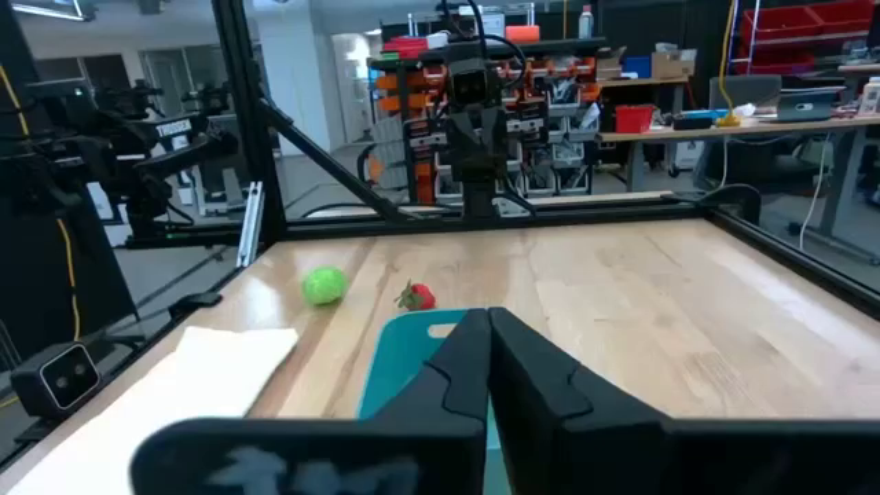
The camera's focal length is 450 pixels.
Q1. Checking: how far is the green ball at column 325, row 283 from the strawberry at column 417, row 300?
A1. approx 11.6 centimeters

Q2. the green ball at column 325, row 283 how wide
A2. 5.3 centimeters or so.

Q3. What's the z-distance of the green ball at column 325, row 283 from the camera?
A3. It's about 52.7 centimeters away.

